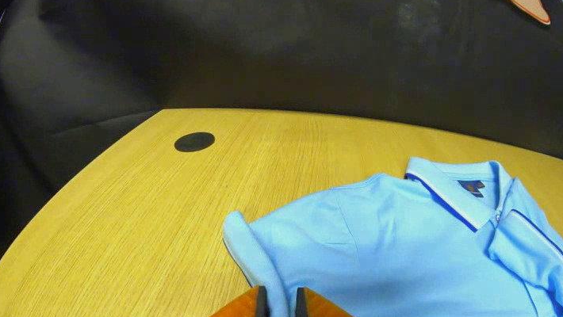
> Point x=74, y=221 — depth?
It's roughly 18.0 cm from the lens.
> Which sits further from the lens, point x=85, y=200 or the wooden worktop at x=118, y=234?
Point x=85, y=200.
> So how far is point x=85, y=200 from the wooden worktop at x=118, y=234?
Best guess: 8.0 cm.
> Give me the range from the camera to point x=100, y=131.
Roughly 44.8 cm.
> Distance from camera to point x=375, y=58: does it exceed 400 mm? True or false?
false
